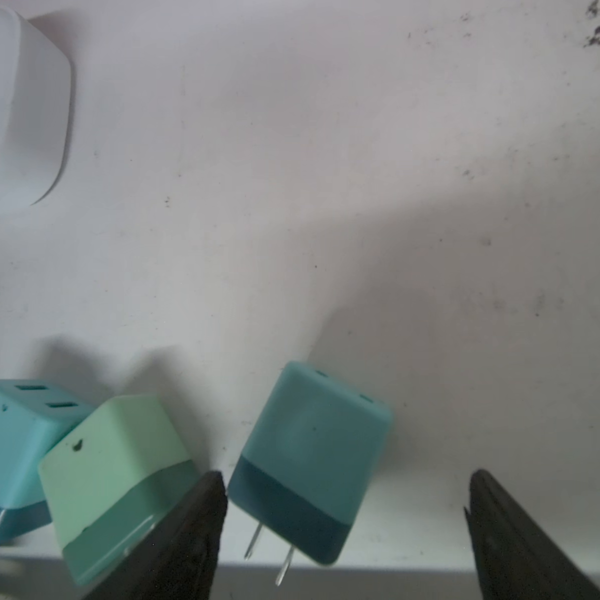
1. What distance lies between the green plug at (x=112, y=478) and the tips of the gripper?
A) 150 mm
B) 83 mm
B
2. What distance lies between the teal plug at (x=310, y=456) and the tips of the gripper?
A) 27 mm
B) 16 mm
B
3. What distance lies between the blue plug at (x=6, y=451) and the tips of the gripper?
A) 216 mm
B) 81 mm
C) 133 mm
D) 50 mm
C
